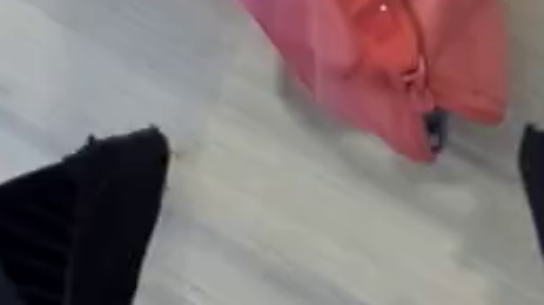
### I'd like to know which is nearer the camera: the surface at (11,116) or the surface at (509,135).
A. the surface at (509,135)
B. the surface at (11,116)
A

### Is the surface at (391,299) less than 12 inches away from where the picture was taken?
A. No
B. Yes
A

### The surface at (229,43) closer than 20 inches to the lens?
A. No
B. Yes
B

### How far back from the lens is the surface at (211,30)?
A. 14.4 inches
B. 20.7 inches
A

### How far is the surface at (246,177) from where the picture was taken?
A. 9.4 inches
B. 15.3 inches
B

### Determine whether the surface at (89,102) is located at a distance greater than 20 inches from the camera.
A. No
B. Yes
A

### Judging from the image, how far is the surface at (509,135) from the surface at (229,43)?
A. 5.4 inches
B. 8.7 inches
A

